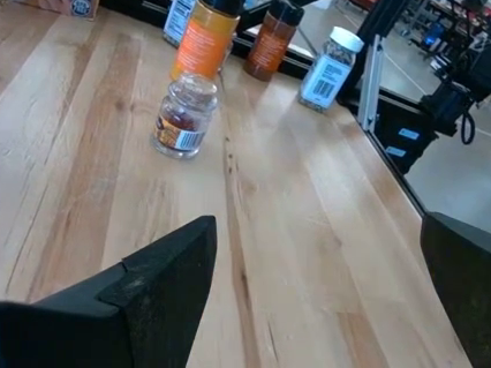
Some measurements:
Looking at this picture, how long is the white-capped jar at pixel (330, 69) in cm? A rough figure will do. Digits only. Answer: 11
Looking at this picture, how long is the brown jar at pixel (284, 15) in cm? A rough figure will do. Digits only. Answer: 10
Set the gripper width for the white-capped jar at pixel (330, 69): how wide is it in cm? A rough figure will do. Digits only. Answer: 5
